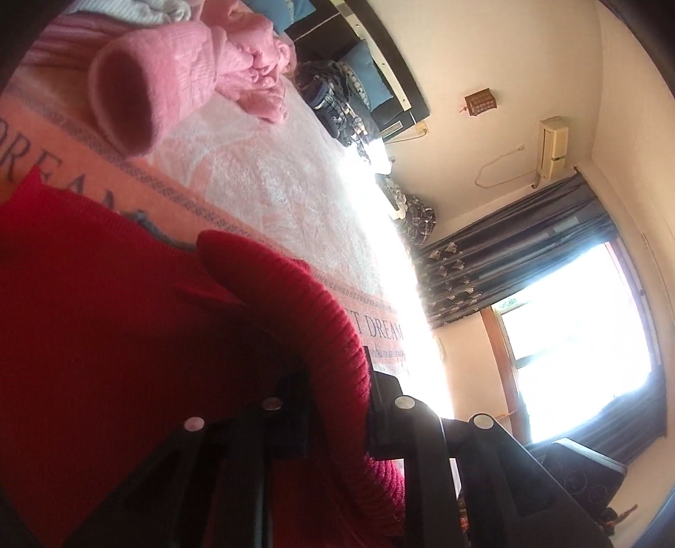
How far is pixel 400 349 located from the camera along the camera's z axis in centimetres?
56.7

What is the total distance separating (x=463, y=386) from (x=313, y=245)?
2.41 meters

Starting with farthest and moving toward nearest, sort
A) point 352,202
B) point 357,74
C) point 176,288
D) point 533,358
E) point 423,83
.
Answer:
point 533,358
point 423,83
point 357,74
point 352,202
point 176,288

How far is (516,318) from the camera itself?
2.09m

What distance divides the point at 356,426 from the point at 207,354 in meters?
0.13

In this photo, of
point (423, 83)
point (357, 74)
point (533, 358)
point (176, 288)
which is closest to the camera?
point (176, 288)

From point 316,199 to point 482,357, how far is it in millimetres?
2363

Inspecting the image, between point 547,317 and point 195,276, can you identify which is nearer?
point 195,276

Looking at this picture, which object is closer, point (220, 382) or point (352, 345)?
point (352, 345)

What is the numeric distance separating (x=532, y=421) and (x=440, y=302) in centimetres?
159.4

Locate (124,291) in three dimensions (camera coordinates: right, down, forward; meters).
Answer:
(-0.134, 0.003, 0.123)

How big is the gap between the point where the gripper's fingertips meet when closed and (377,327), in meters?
0.38

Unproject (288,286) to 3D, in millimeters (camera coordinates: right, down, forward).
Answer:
(-16, 0, 83)

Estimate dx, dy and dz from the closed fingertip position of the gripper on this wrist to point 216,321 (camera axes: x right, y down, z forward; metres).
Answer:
(-0.085, -0.010, 0.039)

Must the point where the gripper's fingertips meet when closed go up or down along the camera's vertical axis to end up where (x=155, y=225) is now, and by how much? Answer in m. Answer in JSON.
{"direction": "up", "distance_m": 0.083}

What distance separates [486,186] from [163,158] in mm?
2875

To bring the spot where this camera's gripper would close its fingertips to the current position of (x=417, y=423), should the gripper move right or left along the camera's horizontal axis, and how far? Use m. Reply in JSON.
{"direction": "right", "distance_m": 0.024}

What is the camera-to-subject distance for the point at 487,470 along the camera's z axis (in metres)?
0.04

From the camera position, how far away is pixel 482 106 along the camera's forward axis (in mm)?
1347

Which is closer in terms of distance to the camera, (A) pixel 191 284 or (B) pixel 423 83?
(A) pixel 191 284

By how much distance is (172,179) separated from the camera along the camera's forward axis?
0.634 ft

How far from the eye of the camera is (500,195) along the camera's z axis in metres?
2.42

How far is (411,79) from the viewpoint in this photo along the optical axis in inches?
47.35

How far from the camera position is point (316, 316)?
0.267 feet

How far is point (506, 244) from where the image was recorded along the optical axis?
7.374 feet

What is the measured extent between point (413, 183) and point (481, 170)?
75.1cm

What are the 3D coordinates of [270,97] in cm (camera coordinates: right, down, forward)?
(-13.9, -39.7, 42.3)
